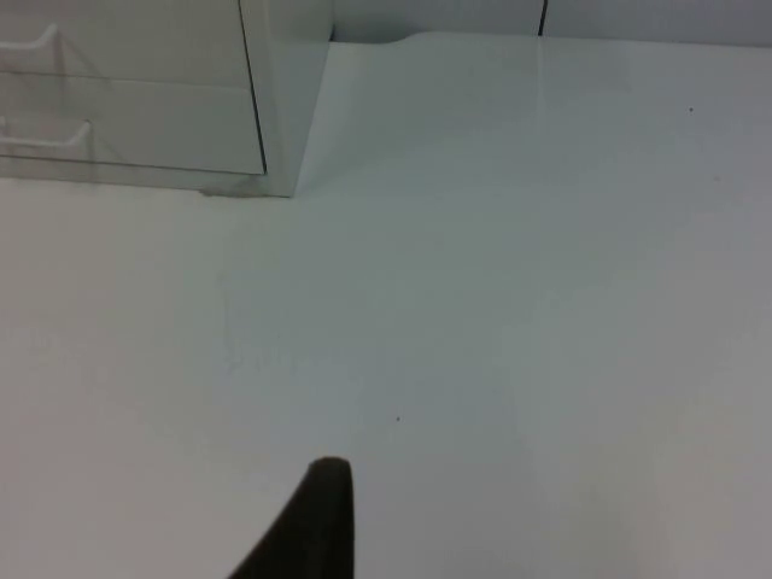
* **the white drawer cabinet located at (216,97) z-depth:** 50.6 centimeters
